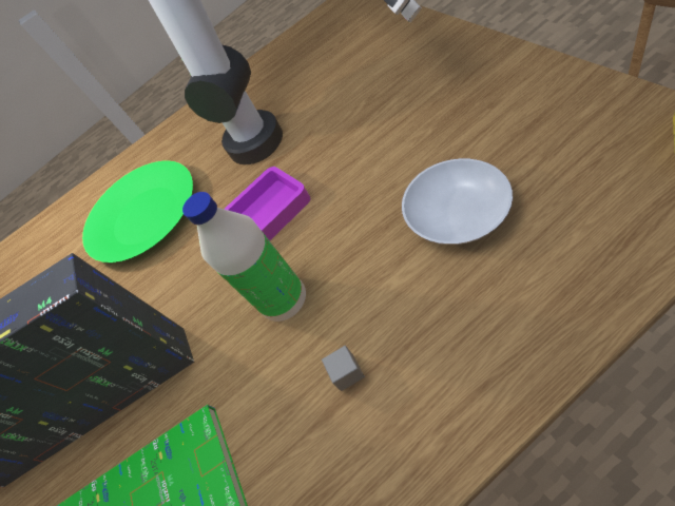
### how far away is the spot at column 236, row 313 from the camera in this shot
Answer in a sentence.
That's 59.1 centimeters.

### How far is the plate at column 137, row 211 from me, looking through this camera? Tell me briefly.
Around 77.4 centimeters.

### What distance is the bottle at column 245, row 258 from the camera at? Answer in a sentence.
The camera is 45.7 centimeters from the bottle at column 245, row 258.

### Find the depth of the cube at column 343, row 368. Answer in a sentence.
I'd estimate 46.9 centimeters.

